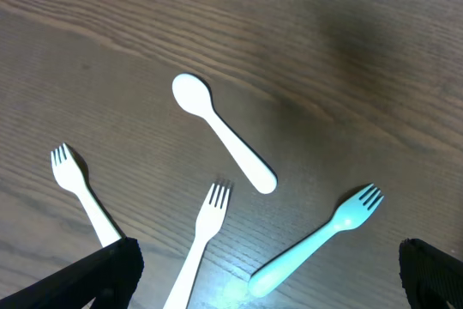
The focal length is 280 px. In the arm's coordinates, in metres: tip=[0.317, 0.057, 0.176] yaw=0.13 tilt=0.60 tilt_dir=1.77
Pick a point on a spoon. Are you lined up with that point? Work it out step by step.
Spoon: pixel (191, 93)
Going straight down, the gripper lands at: (274, 214)
Error right in the image ~ -0.088 m
Error up in the image ~ 0.126 m
Image right, in the arm's axes = (cos(yaw), sin(yaw)) = (cos(0.13), sin(0.13)) = (0.992, 0.130)
Image up, in the arm's axes = (-sin(yaw), cos(yaw)) = (-0.130, 0.992)
Move = error right * image right + error up * image up = -0.088 * (0.992, 0.130) + 0.126 * (-0.130, 0.992) = (-0.104, 0.114) m
Goal = tip + move = (0.317, 0.057) + (-0.104, 0.114) = (0.213, 0.171) m
Distance to move = sqrt((-0.104)**2 + 0.114**2) = 0.154 m
Lined up (within 0.02 m)? 0.154 >= 0.02, so no
